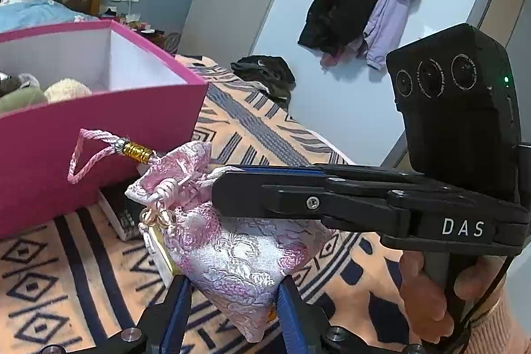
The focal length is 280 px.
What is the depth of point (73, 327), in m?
0.151
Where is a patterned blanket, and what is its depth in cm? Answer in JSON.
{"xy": [77, 298], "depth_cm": 16.5}
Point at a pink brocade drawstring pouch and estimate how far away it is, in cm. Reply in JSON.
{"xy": [238, 261], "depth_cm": 11.0}
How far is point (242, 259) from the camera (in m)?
0.110
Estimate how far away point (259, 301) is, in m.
0.111
